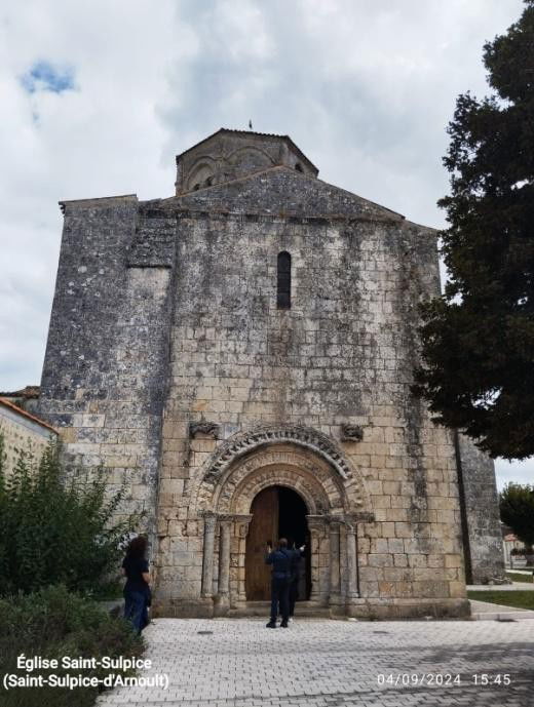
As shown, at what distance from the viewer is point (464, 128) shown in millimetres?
6629

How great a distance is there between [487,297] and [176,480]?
6.35m

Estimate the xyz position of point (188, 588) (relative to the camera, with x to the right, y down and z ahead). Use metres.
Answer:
(-1.29, 3.86, 9.89)

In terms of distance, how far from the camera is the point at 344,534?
34.2 feet

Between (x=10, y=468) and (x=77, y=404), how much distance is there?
5.46ft

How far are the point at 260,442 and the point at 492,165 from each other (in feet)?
19.9

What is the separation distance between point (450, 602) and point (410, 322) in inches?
199

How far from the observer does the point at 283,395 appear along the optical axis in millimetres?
11000

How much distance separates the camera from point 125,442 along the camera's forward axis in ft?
33.5

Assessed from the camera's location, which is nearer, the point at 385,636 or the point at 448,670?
the point at 448,670

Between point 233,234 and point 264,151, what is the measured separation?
880 cm

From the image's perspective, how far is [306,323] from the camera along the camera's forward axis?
1151 centimetres

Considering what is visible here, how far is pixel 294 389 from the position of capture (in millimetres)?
11055

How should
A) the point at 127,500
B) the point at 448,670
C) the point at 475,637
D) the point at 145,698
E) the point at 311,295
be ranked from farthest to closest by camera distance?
the point at 311,295, the point at 127,500, the point at 475,637, the point at 448,670, the point at 145,698

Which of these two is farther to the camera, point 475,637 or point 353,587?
point 353,587

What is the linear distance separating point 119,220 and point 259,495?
5.89 m

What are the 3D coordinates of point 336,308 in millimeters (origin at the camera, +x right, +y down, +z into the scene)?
(1340, -873, 11656)

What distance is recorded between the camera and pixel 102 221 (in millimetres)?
11617

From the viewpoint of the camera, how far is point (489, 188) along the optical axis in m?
6.49

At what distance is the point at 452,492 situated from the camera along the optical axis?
1076 cm

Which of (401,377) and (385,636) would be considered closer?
(385,636)

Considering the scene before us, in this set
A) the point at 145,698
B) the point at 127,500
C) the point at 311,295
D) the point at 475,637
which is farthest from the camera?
the point at 311,295

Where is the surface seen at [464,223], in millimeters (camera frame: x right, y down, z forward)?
(2199, -1451, 6707)
